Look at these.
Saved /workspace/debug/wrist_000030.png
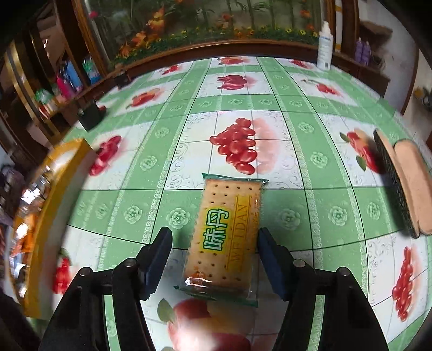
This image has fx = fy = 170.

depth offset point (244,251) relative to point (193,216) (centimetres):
-3.9
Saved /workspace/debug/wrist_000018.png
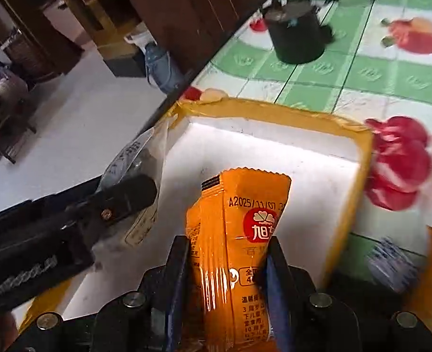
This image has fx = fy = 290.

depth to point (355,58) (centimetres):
26.7
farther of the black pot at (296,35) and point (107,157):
point (107,157)
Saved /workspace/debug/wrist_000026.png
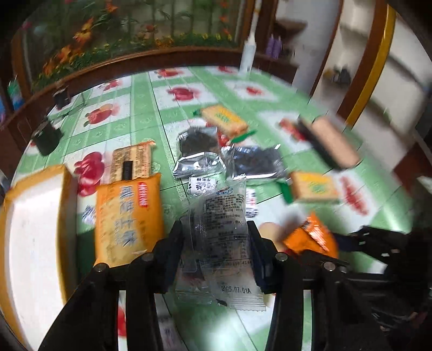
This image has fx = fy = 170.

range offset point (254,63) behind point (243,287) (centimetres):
107.9
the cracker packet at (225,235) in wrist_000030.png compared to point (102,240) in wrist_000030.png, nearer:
cracker packet at (225,235) in wrist_000030.png
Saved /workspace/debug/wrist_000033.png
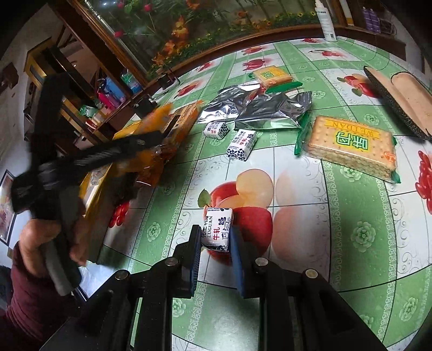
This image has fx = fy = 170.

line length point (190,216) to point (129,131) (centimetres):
30.1
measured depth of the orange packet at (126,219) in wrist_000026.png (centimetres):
13.3
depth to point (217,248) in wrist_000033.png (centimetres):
11.1
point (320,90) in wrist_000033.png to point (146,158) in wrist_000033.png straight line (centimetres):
25.8
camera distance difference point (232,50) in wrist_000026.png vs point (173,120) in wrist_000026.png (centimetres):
76.6
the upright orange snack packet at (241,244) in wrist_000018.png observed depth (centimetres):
10.1
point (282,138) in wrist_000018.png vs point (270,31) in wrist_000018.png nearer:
point (282,138) in wrist_000018.png
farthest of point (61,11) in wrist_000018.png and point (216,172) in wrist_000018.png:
point (61,11) in wrist_000018.png
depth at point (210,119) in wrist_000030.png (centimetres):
22.4
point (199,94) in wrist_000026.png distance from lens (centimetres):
36.8
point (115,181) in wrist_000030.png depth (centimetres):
18.8
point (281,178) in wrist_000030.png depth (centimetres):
15.3
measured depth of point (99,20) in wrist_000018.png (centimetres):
177.0
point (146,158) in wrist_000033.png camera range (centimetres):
17.6
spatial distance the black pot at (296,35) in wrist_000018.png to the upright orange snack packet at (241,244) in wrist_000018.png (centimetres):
24.7
